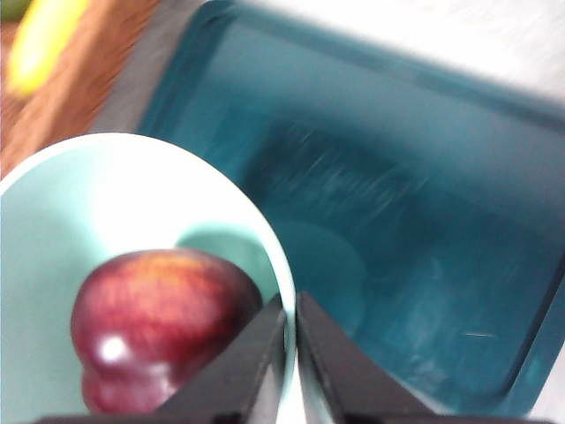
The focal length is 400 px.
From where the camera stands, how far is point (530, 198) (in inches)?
7.88

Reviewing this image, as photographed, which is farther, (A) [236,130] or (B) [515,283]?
(A) [236,130]

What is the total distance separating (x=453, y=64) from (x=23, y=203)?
0.212 metres

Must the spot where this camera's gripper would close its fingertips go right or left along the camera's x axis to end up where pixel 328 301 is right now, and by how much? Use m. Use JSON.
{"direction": "right", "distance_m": 0.021}

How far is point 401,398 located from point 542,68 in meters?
0.207

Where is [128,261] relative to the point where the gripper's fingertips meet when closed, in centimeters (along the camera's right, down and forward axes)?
(-5.1, -1.4, 0.2)

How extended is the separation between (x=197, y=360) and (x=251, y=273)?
1.67 inches

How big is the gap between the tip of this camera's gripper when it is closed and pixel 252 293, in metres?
0.021

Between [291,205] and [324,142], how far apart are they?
0.135ft

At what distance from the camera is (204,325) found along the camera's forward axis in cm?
12.0

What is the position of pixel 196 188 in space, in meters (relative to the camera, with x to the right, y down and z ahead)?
(-0.033, -0.008, 0.143)

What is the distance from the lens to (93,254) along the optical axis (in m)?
0.161

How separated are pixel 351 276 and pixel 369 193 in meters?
0.047

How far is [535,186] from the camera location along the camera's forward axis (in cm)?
20.0

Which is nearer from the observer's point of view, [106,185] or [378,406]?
[378,406]

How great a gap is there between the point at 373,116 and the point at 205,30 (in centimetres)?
12.4

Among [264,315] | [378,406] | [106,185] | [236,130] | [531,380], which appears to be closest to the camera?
[378,406]

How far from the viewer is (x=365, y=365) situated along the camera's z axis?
80mm

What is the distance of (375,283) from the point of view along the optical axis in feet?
0.701

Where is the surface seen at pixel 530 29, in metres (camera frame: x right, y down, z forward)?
(0.127, -0.096, 0.211)

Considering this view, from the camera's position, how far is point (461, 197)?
0.208 meters

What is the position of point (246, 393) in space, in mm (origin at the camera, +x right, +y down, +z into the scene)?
(-8, 33, 72)

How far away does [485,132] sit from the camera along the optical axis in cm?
20.9

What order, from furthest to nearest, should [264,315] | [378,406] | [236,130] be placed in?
[236,130] > [264,315] > [378,406]

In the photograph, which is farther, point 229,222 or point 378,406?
point 229,222

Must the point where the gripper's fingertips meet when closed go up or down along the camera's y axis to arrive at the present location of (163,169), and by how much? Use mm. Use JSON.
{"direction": "up", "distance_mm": 44}

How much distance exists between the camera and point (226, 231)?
152 millimetres
